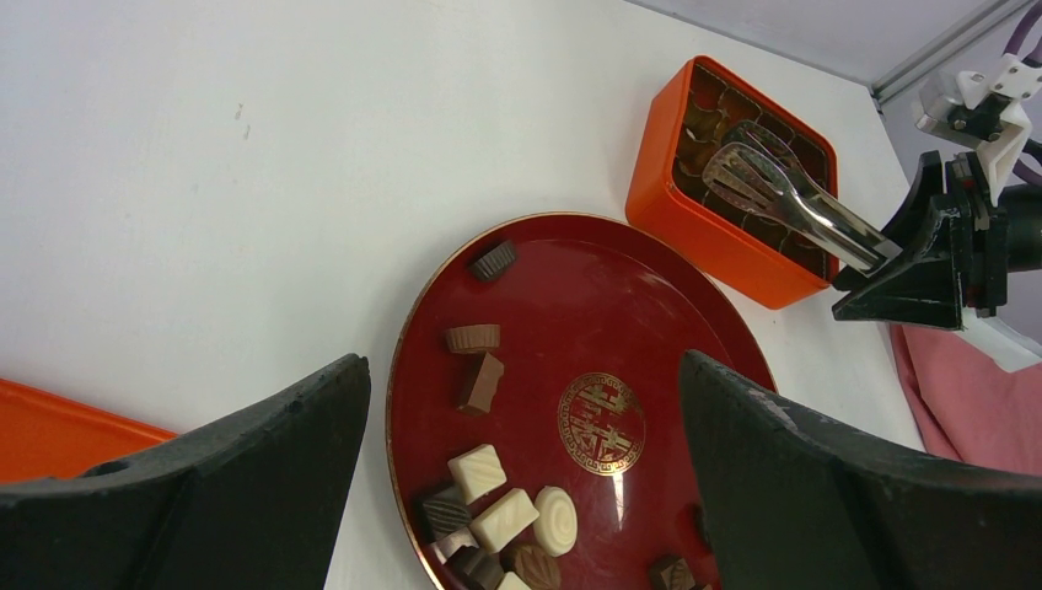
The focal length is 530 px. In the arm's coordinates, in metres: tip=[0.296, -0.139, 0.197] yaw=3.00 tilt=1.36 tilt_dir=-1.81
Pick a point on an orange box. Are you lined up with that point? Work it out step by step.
Orange box: pixel (707, 241)
Spot straight below the gripper: (398, 456)
Gap right in the image ≈ 0.229 m
Gap up in the image ≈ 0.182 m
Image right, in the arm's axes = (cos(yaw), sin(yaw)) = (cos(3.00), sin(3.00)) = (-0.990, 0.141)
Image up, in the arm's axes = (-sin(yaw), cos(yaw)) = (-0.141, -0.990)
Move = gap right × image right + gap up × image up = 0.229 × (-0.990, 0.141) + 0.182 × (-0.141, -0.990) = (-0.252, -0.148) m
Goal = tip + move = (0.296, -0.139) + (-0.252, -0.148) = (0.044, -0.287) m
Distance to move = √((-0.252)² + (-0.148)²) = 0.292 m
Lined up (within 0.02 m)? 0.292 ≥ 0.02, so no
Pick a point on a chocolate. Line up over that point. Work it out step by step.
Chocolate: pixel (477, 473)
Spot straight below the gripper: (398, 456)
Gap right in the image ≈ 0.045 m
Gap up in the image ≈ -0.006 m
Image right, in the arm's axes = (cos(yaw), sin(yaw)) = (cos(3.00), sin(3.00)) = (-0.990, 0.141)
Image up, in the arm's axes = (-sin(yaw), cos(yaw)) = (-0.141, -0.990)
Move = gap right × image right + gap up × image up = 0.045 × (-0.990, 0.141) + (-0.006) × (-0.141, -0.990) = (-0.044, 0.012) m
Goal = tip + move = (0.296, -0.139) + (-0.044, 0.012) = (0.252, -0.127) m
Distance to move = √((-0.044)² + 0.012²) = 0.046 m
Lined up to begin with (within 0.02 m)? 0.046 ≥ 0.02, so no
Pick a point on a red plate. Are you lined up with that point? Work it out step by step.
Red plate: pixel (578, 295)
Spot straight below the gripper: (398, 456)
Gap right in the image ≈ 0.122 m
Gap up in the image ≈ 0.127 m
Image right, in the arm's axes = (cos(yaw), sin(yaw)) = (cos(3.00), sin(3.00)) = (-0.990, 0.141)
Image up, in the arm's axes = (-sin(yaw), cos(yaw)) = (-0.141, -0.990)
Move = gap right × image right + gap up × image up = 0.122 × (-0.990, 0.141) + 0.127 × (-0.141, -0.990) = (-0.139, -0.109) m
Goal = tip + move = (0.296, -0.139) + (-0.139, -0.109) = (0.157, -0.248) m
Distance to move = √((-0.139)² + (-0.109)²) = 0.177 m
Lined up (within 0.02 m)? 0.177 ≥ 0.02, so no
